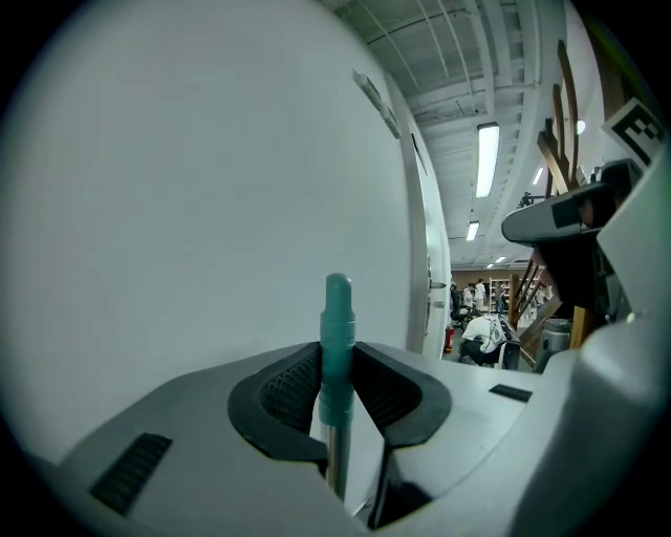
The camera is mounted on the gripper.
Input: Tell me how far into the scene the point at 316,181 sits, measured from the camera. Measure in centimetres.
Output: Estimated at 13.4cm.
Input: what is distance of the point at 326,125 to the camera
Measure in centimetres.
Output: That's 14.5cm.
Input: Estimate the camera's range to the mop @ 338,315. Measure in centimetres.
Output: Around 9.1cm.
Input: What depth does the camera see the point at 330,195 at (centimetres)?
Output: 14.9cm or so.
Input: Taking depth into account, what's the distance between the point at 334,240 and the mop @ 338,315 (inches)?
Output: 3.2in
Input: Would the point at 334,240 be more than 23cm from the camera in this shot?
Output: no
